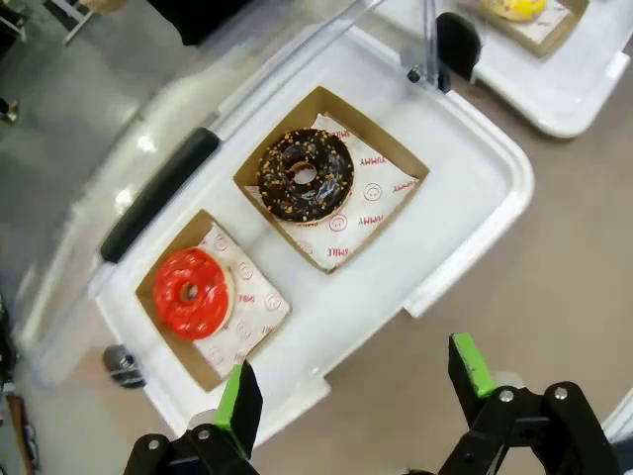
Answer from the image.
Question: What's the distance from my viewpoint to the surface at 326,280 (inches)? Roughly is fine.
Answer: about 13 inches

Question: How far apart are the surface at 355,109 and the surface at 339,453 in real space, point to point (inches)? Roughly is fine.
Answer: about 13 inches

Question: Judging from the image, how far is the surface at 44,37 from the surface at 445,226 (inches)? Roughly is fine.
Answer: about 149 inches

